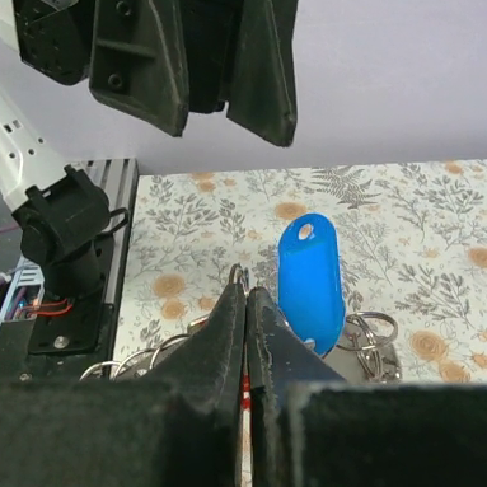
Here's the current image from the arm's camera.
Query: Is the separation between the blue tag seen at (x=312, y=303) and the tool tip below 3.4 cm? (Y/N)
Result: Y.
